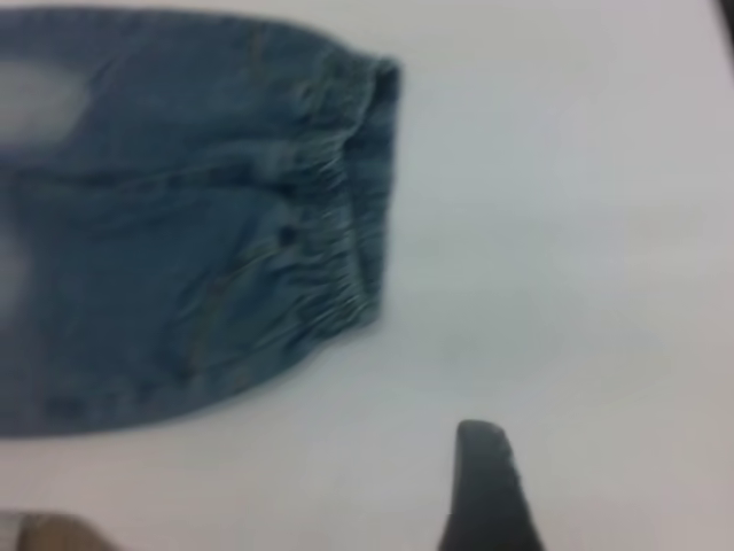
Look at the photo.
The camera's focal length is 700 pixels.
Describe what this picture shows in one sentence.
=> A blue denim garment with a gathered elastic waistband lies on a plain white surface, with a dark gripper finger poking in from the bottom edge.
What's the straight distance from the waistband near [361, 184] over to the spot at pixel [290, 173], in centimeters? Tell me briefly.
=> Close to 5.1 centimeters.
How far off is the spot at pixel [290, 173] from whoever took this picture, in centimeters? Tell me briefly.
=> The depth is 48.8 centimeters.
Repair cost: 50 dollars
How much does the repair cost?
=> The repair costs 50 dollars.
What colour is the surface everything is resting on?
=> The surface is white.
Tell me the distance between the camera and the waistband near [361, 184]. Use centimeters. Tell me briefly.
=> Roughly 48.4 centimeters from the viewpoint.
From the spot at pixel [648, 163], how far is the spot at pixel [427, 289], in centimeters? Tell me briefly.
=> They're about 16.8 centimeters apart.
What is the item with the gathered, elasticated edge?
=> It is a denim garment, such as a pair of pull-on jeans or shorts.
